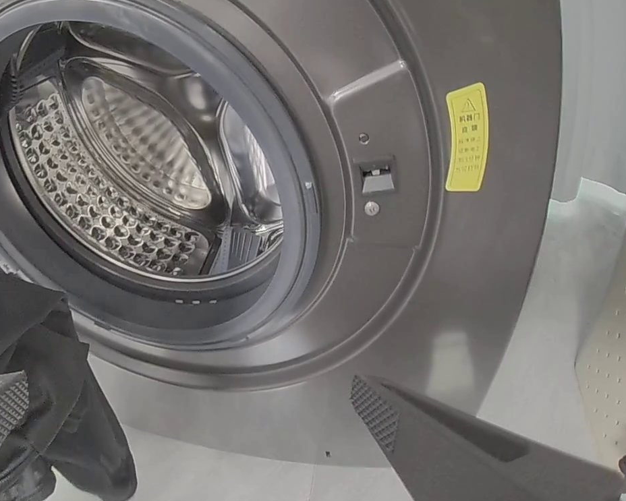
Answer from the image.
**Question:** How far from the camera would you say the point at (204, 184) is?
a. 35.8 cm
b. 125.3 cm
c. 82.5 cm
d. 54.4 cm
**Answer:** d

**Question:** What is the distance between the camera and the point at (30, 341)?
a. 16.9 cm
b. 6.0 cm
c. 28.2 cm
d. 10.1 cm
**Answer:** a

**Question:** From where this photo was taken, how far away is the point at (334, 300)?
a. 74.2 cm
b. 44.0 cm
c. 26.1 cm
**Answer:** c

